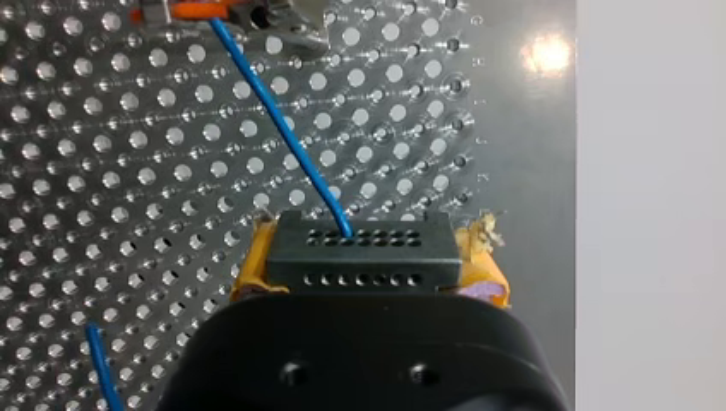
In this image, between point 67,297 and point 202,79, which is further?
point 67,297

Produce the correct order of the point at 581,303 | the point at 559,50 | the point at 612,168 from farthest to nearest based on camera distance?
the point at 581,303, the point at 612,168, the point at 559,50

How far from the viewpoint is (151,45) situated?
0.872ft

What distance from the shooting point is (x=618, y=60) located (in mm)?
273

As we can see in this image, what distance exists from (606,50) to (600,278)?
0.13 m

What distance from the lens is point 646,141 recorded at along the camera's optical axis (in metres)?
0.28

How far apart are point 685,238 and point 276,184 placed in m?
0.24

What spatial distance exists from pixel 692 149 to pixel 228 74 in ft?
0.84

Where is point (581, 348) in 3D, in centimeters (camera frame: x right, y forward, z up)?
(13.6, 31.8, -8.5)

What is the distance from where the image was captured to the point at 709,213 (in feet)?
0.98

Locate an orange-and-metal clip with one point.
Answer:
(206,11)

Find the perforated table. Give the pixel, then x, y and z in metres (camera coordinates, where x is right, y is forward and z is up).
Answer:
[103, 172], at (-0.142, 0.284, 0.022)

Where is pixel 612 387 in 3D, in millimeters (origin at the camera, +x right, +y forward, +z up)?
(159, 327, -112)

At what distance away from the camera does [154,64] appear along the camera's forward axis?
10.55 inches

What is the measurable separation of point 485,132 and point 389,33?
0.238 feet

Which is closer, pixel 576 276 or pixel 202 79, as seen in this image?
pixel 202 79

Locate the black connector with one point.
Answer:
[360, 266]

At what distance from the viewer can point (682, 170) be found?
290 mm

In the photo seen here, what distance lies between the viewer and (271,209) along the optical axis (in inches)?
11.36

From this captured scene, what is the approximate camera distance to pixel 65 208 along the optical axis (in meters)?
0.29
